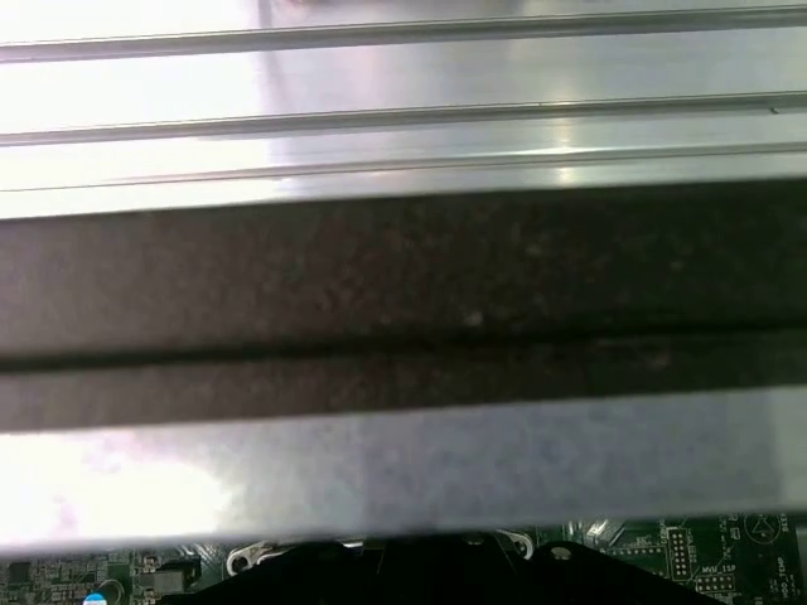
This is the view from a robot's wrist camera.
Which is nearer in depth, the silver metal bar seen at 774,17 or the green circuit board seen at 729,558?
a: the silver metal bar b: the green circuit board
b: the green circuit board
